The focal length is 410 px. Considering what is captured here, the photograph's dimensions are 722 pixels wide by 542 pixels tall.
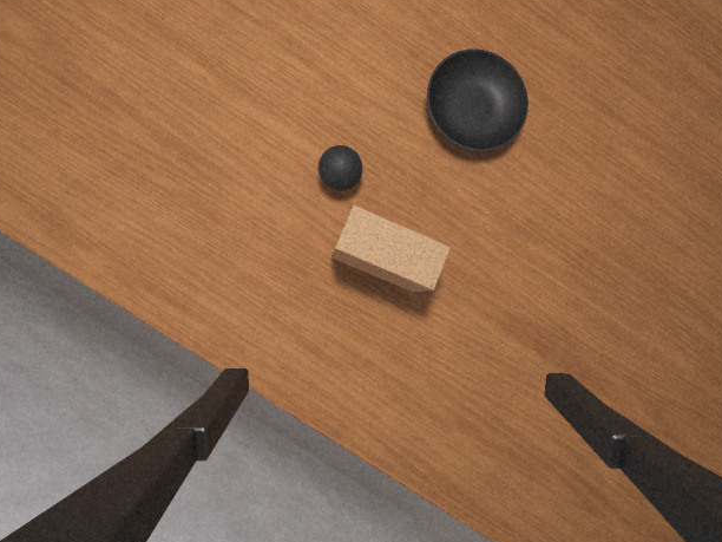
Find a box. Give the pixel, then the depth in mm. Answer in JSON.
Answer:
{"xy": [391, 252], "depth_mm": 422}

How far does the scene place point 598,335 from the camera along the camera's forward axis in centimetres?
54.2

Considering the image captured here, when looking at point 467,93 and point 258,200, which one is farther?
point 467,93

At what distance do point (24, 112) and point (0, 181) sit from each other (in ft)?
0.28

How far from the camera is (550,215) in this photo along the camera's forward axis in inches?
21.48

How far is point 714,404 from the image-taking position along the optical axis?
0.56 meters

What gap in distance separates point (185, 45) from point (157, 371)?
98.3 cm

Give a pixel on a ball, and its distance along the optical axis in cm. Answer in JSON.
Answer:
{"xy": [340, 168], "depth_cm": 46.3}

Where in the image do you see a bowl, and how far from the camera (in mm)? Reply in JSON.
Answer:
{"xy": [477, 99], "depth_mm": 540}

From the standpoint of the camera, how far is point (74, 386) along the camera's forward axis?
863 mm

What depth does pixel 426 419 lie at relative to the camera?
508 millimetres

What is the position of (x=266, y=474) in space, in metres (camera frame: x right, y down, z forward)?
(-0.235, 0.501, 1.022)

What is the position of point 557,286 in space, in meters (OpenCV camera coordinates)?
(0.257, 0.020, 0.540)

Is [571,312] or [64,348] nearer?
[571,312]

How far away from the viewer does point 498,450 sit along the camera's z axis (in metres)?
0.52

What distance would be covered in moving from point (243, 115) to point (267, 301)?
0.761ft

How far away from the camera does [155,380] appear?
1.14m

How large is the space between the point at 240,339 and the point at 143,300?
0.393 feet

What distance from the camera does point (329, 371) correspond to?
0.50m

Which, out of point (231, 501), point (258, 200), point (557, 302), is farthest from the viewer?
point (231, 501)
